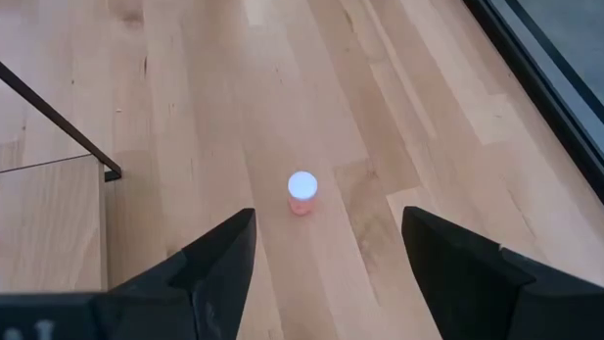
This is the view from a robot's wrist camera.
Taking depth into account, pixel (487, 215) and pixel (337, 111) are 21 centimeters apart.
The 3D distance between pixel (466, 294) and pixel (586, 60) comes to 216 centimeters.
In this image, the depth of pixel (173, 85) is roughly 40 centimeters.
